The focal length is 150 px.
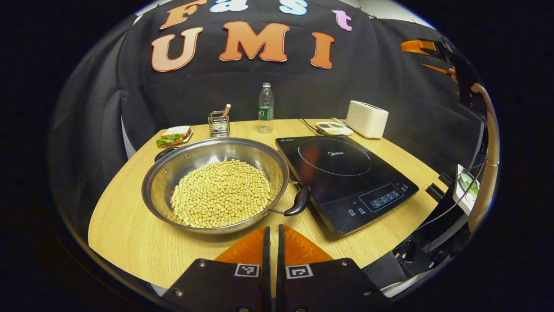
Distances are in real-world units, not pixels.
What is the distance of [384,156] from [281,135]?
416mm

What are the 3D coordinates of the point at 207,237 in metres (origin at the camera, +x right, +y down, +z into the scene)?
(-0.112, 0.153, 0.194)

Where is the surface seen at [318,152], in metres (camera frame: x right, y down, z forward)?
(0.106, -0.011, 0.380)

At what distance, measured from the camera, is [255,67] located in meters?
0.669

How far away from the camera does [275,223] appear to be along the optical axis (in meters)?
0.236

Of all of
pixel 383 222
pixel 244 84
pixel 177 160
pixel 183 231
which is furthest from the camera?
pixel 244 84

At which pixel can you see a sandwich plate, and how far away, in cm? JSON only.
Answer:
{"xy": [174, 135], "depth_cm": 46.3}

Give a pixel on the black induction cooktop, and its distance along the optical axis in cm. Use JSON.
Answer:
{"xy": [348, 182], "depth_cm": 27.4}

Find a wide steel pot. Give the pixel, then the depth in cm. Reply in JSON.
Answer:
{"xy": [192, 164], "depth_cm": 32.6}

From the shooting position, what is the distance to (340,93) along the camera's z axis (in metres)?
0.795

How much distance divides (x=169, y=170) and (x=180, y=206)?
3.87 inches

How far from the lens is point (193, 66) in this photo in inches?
22.40

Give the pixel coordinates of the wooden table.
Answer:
[126, 232]

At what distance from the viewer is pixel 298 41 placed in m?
0.598

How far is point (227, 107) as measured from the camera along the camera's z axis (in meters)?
0.448

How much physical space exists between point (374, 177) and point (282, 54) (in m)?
0.787

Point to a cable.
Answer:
(307, 123)

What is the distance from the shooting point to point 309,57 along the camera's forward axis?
26.19 inches

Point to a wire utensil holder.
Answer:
(218,123)

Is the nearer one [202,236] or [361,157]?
[202,236]

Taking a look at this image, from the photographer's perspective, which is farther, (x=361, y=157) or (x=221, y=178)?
(x=361, y=157)

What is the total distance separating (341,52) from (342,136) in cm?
66.2

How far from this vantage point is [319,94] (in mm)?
796
